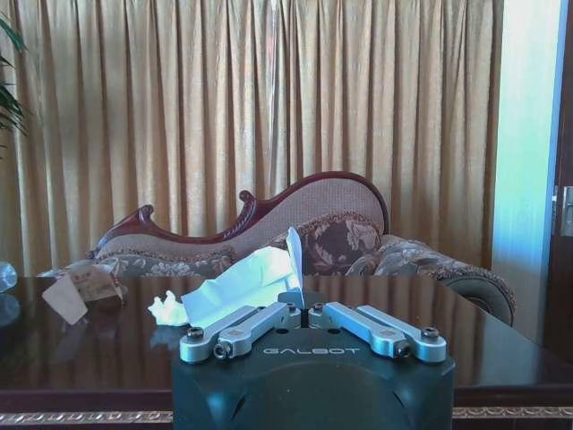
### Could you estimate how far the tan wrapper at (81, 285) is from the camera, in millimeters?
Roughly 632 mm from the viewpoint.

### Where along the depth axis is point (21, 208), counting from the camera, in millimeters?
2456 mm from the camera.

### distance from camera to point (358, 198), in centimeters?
Roughly 195.3 cm.

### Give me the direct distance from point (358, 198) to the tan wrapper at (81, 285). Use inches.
I'd say 61.2 in.

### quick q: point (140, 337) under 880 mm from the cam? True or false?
True.

